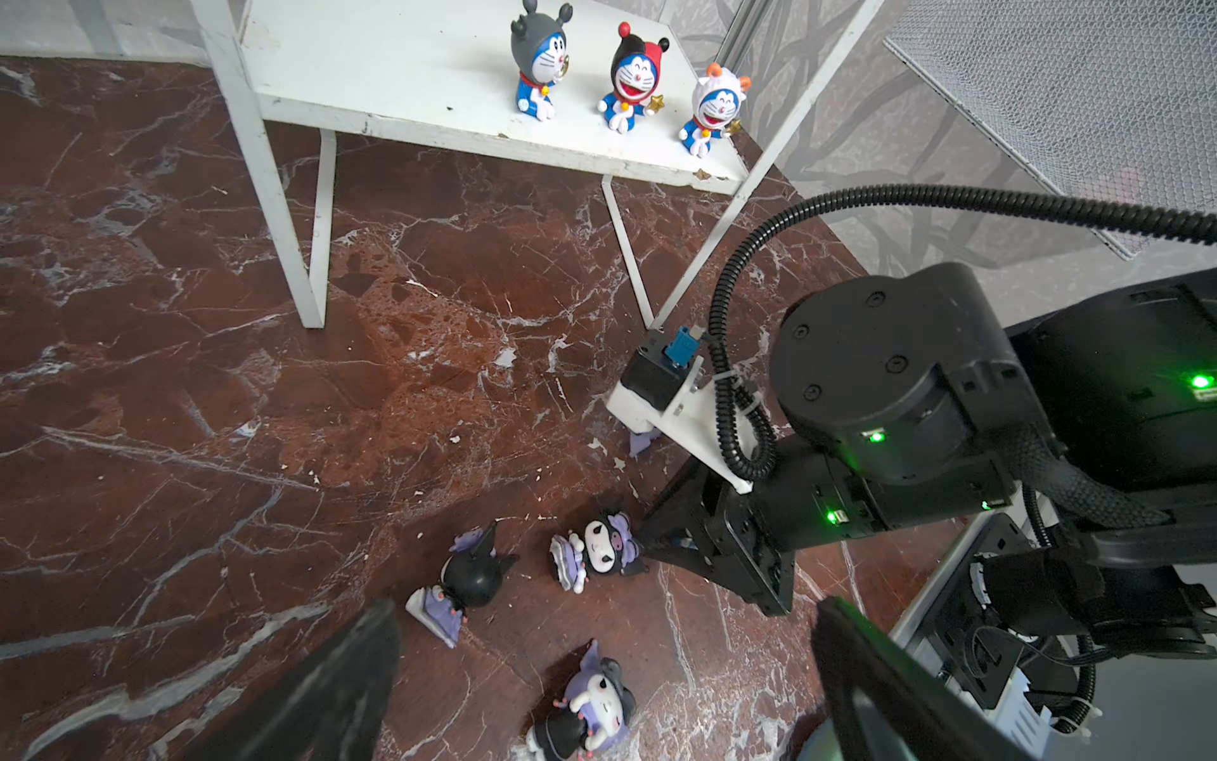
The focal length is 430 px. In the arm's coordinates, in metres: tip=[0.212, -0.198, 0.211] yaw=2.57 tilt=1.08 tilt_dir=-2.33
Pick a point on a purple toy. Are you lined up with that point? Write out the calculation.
Purple toy: pixel (606, 548)
Where the gripper would land if it went straight down: (489, 663)
Error right in the image: about 0.063 m
Error up in the image: about 0.059 m
Image right, in the arm's axes = (cos(yaw), sin(yaw)) = (cos(2.57), sin(2.57)) = (-0.841, 0.541)
Image up, in the arm's axes = (-sin(yaw), cos(yaw)) = (-0.541, -0.841)
Move = error right * image right + error up * image up = 0.063 * (-0.841, 0.541) + 0.059 * (-0.541, -0.841) = (-0.085, -0.016) m
New position = tip + move = (0.212, -0.198) + (-0.085, -0.016) = (0.127, -0.214) m
Distance to move = sqrt((-0.085)^2 + (-0.016)^2) = 0.086 m
Lined up (within 0.02 m)? 0.086 >= 0.02, so no
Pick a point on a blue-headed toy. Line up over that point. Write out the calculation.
Blue-headed toy: pixel (539, 38)
Where the gripper would land if it went straight down: (489, 663)
Error right in the image: about -0.034 m (measured parallel to the ground, though from here the point appears right of the landing spot)
Error up in the image: about 0.245 m
Image right, in the arm's axes = (cos(yaw), sin(yaw)) = (cos(2.57), sin(2.57)) = (-0.841, 0.541)
Image up, in the arm's axes = (-sin(yaw), cos(yaw)) = (-0.541, -0.841)
Move = error right * image right + error up * image up = -0.034 * (-0.841, 0.541) + 0.245 * (-0.541, -0.841) = (-0.104, -0.224) m
New position = tip + move = (0.212, -0.198) + (-0.104, -0.224) = (0.108, -0.422) m
Distance to move = sqrt((-0.104)^2 + (-0.224)^2) = 0.247 m
Lined up already (within 0.02 m)? 0.247 >= 0.02, so no
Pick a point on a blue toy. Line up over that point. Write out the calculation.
Blue toy: pixel (720, 88)
Where the gripper would land if it went straight down: (489, 663)
Error right in the image: about 0.075 m
Error up in the image: about 0.270 m
Image right, in the arm's axes = (cos(yaw), sin(yaw)) = (cos(2.57), sin(2.57)) = (-0.841, 0.541)
Image up, in the arm's axes = (-sin(yaw), cos(yaw)) = (-0.541, -0.841)
Move = error right * image right + error up * image up = 0.075 * (-0.841, 0.541) + 0.270 * (-0.541, -0.841) = (-0.209, -0.186) m
New position = tip + move = (0.212, -0.198) + (-0.209, -0.186) = (0.003, -0.384) m
Distance to move = sqrt((-0.209)^2 + (-0.186)^2) = 0.280 m
Lined up already (within 0.02 m)? 0.280 >= 0.02, so no
